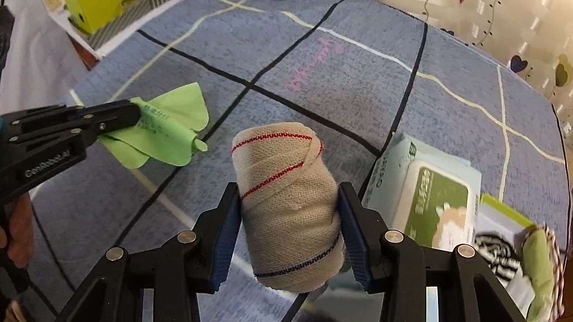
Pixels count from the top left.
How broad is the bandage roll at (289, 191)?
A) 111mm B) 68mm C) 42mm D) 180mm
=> C
